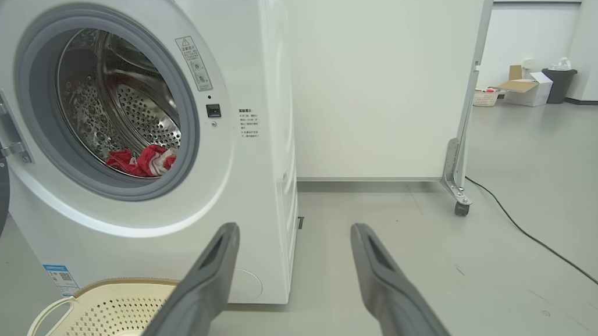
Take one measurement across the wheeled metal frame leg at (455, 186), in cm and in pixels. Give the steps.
Actual size ~ 23.6 cm
Edge pixels: (448, 148), (461, 215)
Apparent size = sqrt((461 - 448)**2 + (215 - 148)**2) = 68 px
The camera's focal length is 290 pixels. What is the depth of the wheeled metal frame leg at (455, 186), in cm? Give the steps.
Distance from the camera = focal length * actual size / apparent size = 290 * 23.6 / 68 = 100.6 cm
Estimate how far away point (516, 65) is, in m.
2.36
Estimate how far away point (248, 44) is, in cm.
37.5
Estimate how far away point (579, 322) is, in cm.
57.5
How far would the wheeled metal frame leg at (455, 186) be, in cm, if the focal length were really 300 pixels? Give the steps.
Distance from the camera = focal length * actual size / apparent size = 300 * 23.6 / 68 = 104.1 cm
